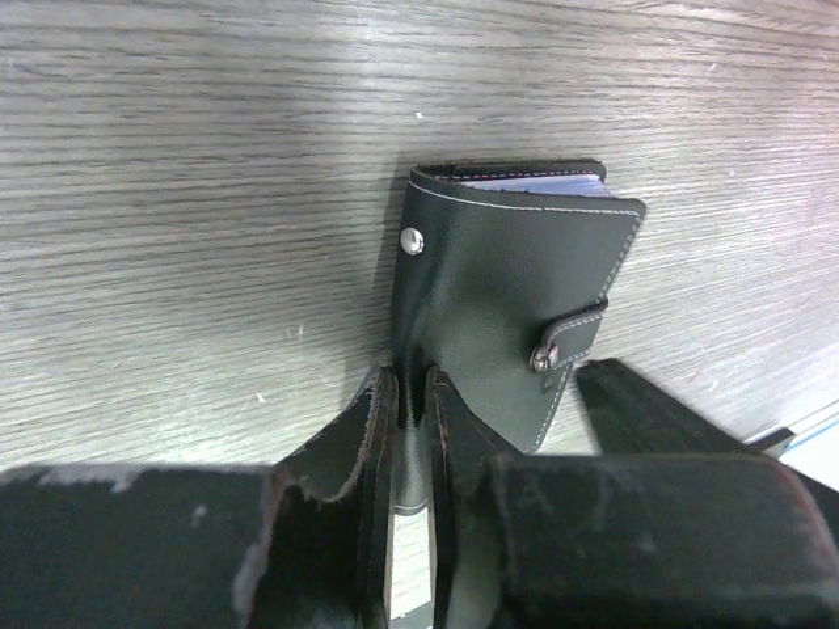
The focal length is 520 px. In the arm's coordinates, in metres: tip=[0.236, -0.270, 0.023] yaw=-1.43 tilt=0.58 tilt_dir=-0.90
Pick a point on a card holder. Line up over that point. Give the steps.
Card holder: pixel (505, 271)
Where the gripper would land: (388, 356)
Offset right in the picture ≈ 0.026 m
Offset up in the picture ≈ 0.032 m
Picture right, in the arm's axes = (cos(yaw), sin(yaw)) = (cos(-1.43), sin(-1.43)) = (0.140, -0.990)
Picture up, in the arm's axes = (-sin(yaw), cos(yaw)) = (0.990, 0.140)
Move = offset right × picture right + offset up × picture up = 0.026 × (0.140, -0.990) + 0.032 × (0.990, 0.140) = (0.035, -0.021) m
Goal = tip + move = (0.236, -0.270) + (0.035, -0.021) = (0.271, -0.291) m
Length of the move = √(0.035² + (-0.021)²) = 0.041 m
Already lined up (within 0.02 m)? 0.041 ≥ 0.02, so no
